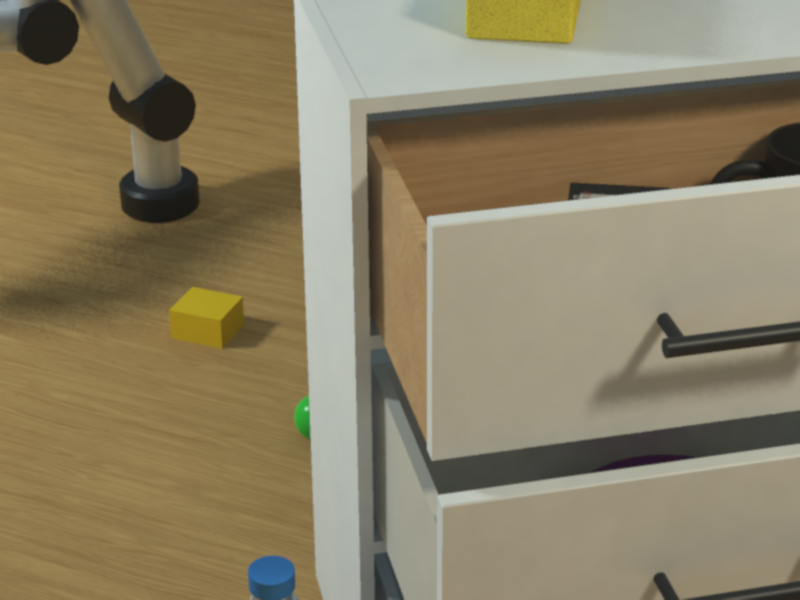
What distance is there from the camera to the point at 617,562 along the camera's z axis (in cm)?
103.5

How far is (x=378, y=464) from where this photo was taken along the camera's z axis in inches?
46.75

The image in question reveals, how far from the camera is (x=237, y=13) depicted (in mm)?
2546

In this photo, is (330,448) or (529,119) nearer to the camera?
(529,119)

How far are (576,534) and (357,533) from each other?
0.227 metres

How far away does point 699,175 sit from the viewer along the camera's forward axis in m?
1.175

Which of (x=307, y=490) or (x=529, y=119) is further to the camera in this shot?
(x=307, y=490)

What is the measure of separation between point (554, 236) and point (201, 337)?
2.811 ft

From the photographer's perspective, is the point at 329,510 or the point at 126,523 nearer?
the point at 329,510

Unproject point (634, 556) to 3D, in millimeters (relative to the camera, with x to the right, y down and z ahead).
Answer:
(136, 149, 1036)

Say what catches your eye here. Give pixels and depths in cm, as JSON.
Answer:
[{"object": "block", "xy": [206, 317], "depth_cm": 173.9}]

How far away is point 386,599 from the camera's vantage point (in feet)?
4.003

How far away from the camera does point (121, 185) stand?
6.533ft

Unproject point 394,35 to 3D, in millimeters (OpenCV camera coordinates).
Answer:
(-3, -167, 1126)

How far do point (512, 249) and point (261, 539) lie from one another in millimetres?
613

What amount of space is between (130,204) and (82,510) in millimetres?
540

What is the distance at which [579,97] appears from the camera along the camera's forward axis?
128.5 cm

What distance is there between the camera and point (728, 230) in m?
0.969
